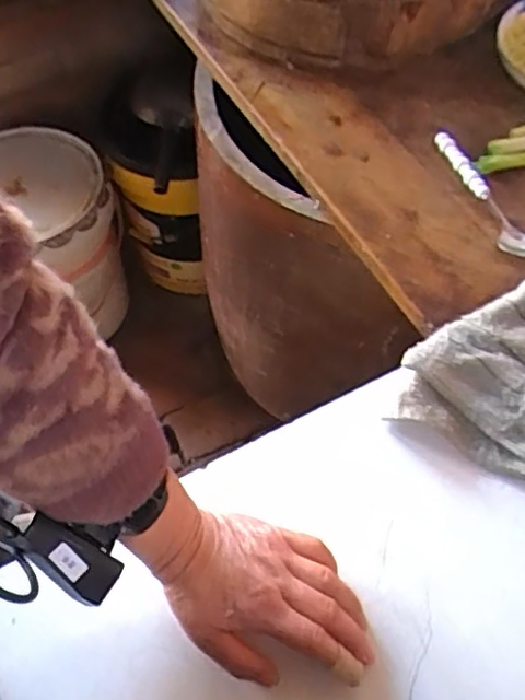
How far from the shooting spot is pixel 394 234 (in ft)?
2.051

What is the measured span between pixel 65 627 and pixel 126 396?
183 millimetres

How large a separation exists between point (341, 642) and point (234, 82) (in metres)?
0.569

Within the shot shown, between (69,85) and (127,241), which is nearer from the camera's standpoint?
(69,85)

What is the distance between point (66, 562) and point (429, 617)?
24.3cm

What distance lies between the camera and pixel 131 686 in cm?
42.9

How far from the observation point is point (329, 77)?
73.9cm

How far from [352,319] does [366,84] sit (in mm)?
255

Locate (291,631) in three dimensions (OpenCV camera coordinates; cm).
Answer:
(1.7, 17.3, 41.2)

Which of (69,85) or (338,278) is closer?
(338,278)

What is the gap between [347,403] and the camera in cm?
53.0

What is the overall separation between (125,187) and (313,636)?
2.968ft

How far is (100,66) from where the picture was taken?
3.660ft

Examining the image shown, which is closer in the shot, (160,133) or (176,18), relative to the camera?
(176,18)

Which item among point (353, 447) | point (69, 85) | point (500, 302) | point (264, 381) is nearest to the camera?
point (353, 447)

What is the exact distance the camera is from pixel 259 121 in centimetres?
70.6

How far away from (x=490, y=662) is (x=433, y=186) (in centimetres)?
42.1

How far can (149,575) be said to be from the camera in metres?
0.453

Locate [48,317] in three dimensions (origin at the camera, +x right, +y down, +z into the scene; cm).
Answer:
(-10.5, -1.6, 32.3)

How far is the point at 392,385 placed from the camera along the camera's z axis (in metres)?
0.526

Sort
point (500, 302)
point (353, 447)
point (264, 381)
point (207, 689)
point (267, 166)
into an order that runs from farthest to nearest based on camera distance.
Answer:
point (264, 381)
point (267, 166)
point (500, 302)
point (353, 447)
point (207, 689)

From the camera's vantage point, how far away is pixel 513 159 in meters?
0.668

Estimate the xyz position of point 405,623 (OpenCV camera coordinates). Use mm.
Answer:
(95, 183, 452)
